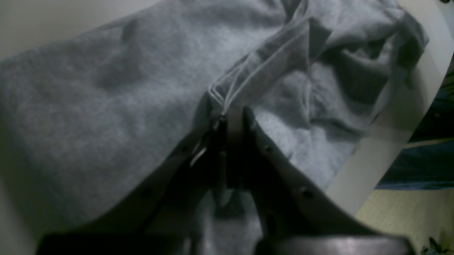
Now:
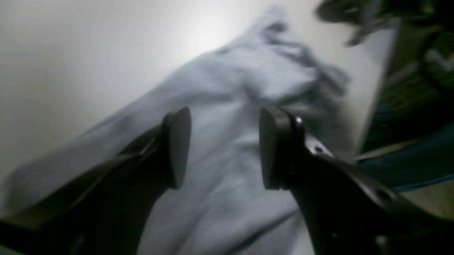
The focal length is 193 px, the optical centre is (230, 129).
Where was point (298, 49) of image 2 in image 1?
out of view
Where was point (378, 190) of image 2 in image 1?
on the gripper
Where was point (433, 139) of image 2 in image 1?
out of view
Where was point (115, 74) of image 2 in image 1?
out of view
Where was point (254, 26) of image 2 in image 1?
out of view
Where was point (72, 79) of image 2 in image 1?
out of view
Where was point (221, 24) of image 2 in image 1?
out of view
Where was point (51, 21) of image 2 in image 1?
out of view
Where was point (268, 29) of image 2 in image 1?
out of view
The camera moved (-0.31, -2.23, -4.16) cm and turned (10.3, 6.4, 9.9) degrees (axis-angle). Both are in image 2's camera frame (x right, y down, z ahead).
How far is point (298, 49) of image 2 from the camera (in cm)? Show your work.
In image 1: out of view, so can't triangulate
Depth by eye: about 32.9 cm
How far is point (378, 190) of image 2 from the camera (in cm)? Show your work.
In image 1: it moves with the camera, so can't triangulate
Depth by eye: about 5.5 cm
